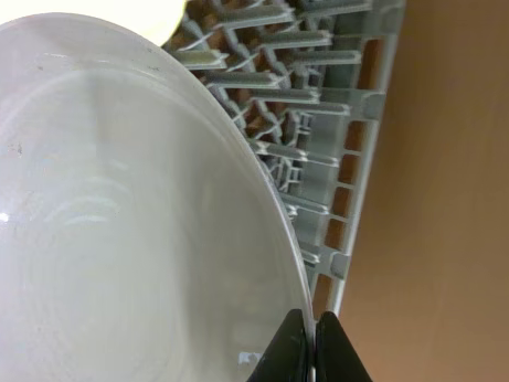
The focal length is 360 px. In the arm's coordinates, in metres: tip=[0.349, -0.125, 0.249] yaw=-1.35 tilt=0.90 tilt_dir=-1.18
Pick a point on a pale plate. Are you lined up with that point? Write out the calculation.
Pale plate: pixel (129, 280)
Going straight down, the gripper lands at: (167, 256)
Gap right in the image ≈ -0.011 m
Gap up in the image ≈ -0.008 m
Image right, in the arm's axes = (cos(yaw), sin(yaw)) = (cos(-1.35), sin(-1.35)) = (0.219, -0.976)
Image up, in the arm's axes = (-sin(yaw), cos(yaw)) = (0.976, 0.219)
Move = gap right × image right + gap up × image up = -0.011 × (0.219, -0.976) + (-0.008) × (0.976, 0.219) = (-0.010, 0.009) m
New position = tip + move = (0.349, -0.125) + (-0.010, 0.009) = (0.339, -0.116) m
Distance to move = √((-0.010)² + 0.009²) = 0.013 m
Lined up (within 0.02 m)? 0.013 < 0.02, so yes
